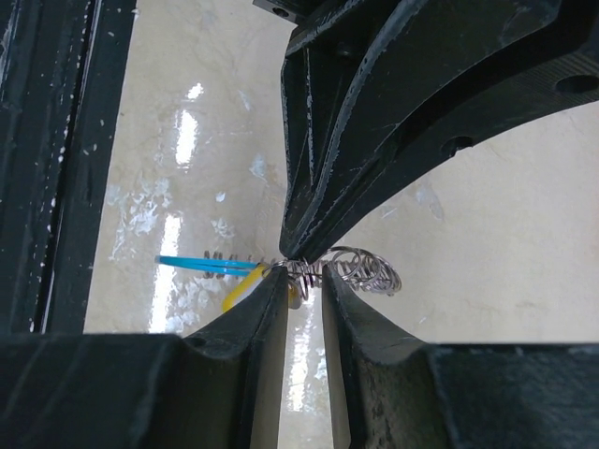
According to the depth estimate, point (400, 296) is 37.3cm from the camera.
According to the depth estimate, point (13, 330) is 32.4cm from the camera.
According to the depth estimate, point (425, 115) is 9.9cm from the camera.
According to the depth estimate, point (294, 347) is 35.7cm from the camera.
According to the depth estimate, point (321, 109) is 12.8cm from the camera.
